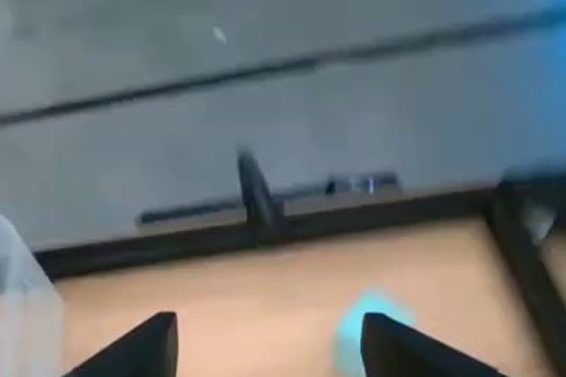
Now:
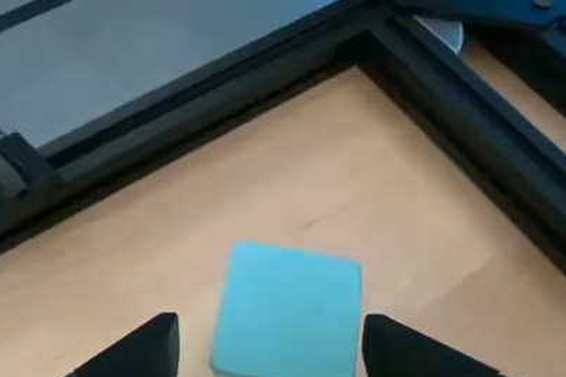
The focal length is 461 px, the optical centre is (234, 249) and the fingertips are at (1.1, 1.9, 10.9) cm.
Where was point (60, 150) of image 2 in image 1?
[295, 217]
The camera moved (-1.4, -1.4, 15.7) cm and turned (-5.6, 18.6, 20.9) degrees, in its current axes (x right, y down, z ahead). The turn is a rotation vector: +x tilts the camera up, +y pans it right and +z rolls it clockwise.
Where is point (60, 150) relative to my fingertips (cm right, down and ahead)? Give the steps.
Match in image 1: (295, 217)
Lens distortion: small
Without the rotation = (295, 217) rotated by (5.6, -18.6, -20.9) degrees = (122, 178)
Disparity in x = 122 - 60 = 62 px
Pixels from centre = 122 - 234 = -112 px
Depth = (focal length * move right - pixels from centre * move ahead) / disparity = (461 * (-1.4) - (-112) * 15.7) / 62 = (-645.4 - (-1758.4)) / 62 = 1113 / 62 = 18.0 cm
Right of the camera = (x - centre x) * depth / focal length = (60 - 234) * 18.0 / 461 = -6.8 cm
Down from the camera = (y - centre y) * depth / focal length = (150 - 249) * 18.0 / 461 = -3.9 cm
Offset = (right, down, depth) - fingertips = (-6.8, -3.9, 18.0) - (1.1, 1.9, 10.9) = (-7.9, -5.8, 7.1) cm
Would the fingertips close on that exact spot? no
